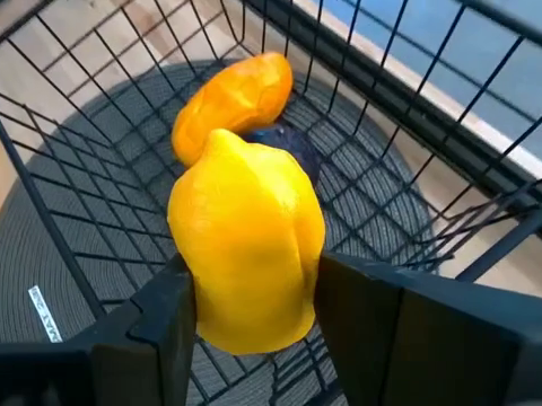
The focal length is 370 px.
**If the basket at pixel x=403, y=114 were shoved to the right across the picture, would it head toward the edge or the middle?**
the edge

**Sliding the camera sideways to centre the basket at pixel x=403, y=114, which way should it move, right or left?**
right

